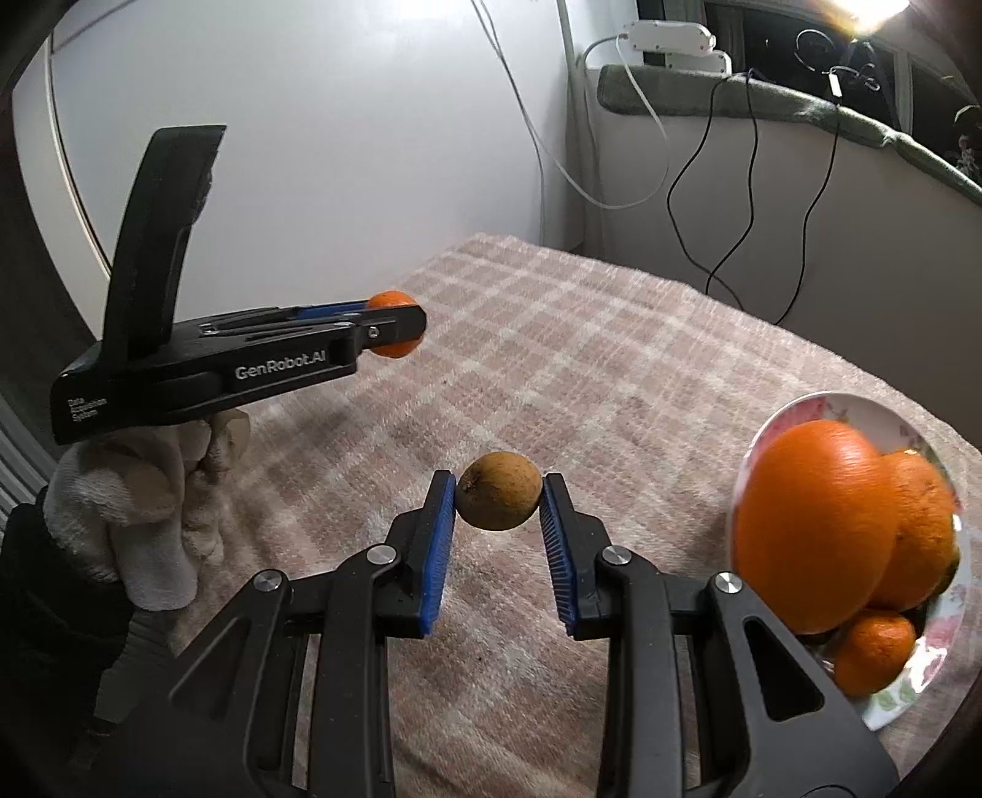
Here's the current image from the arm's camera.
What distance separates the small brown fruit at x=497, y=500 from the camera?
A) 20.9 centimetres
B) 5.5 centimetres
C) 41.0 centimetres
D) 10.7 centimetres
D
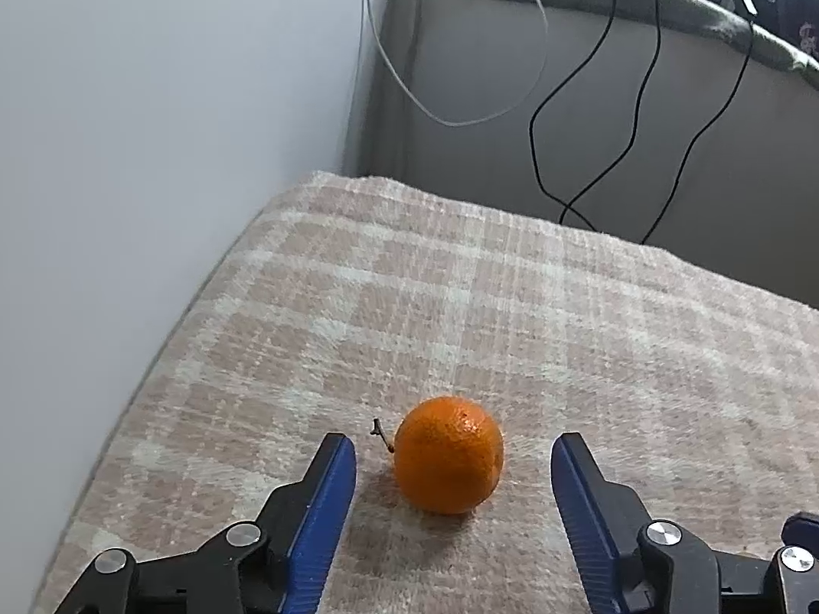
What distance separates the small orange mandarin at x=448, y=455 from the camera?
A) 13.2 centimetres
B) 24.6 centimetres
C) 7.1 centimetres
A
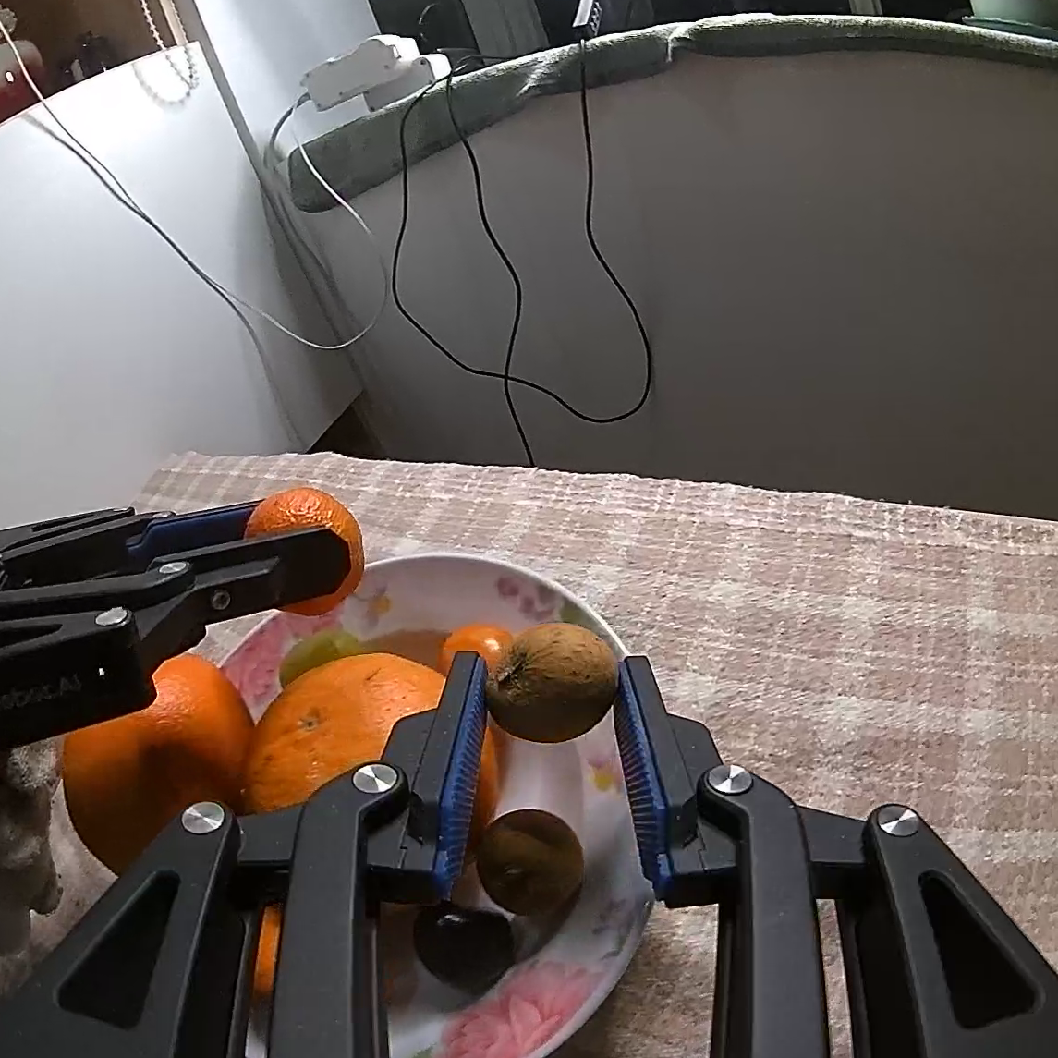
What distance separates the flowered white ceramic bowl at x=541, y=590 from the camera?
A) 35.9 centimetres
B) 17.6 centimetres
B
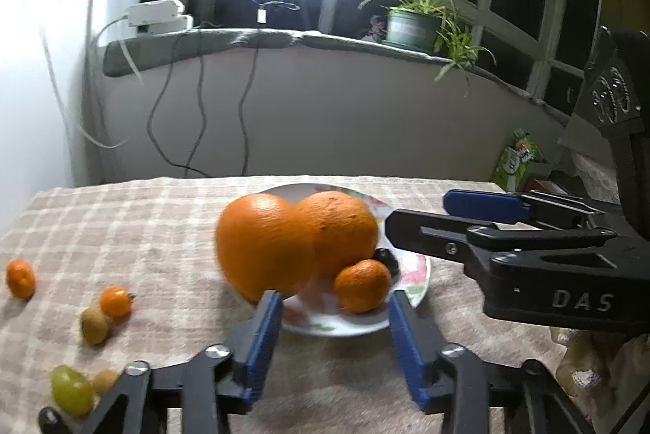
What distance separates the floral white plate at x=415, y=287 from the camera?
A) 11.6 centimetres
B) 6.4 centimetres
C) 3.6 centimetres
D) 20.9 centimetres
D
